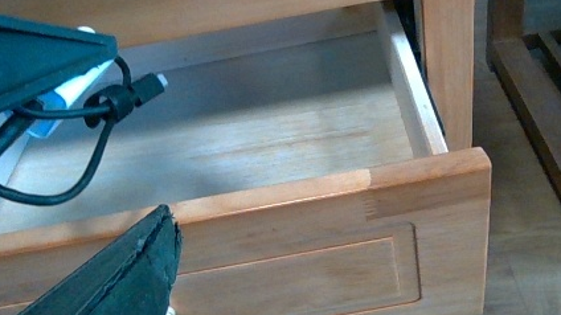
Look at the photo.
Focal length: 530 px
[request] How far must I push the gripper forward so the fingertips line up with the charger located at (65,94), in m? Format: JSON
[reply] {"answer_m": 0.135}
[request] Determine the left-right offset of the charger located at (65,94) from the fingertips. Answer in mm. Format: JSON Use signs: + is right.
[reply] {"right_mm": -134}
